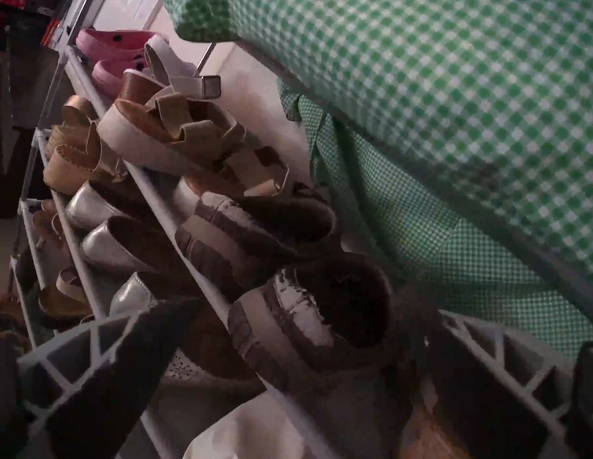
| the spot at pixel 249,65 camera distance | 25.4 in |
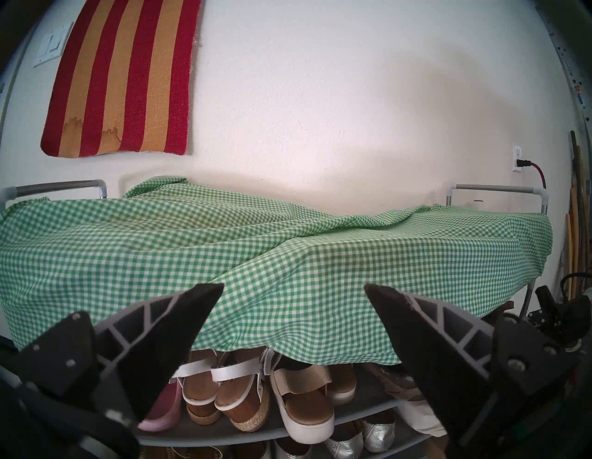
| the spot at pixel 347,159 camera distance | 21.8 in |
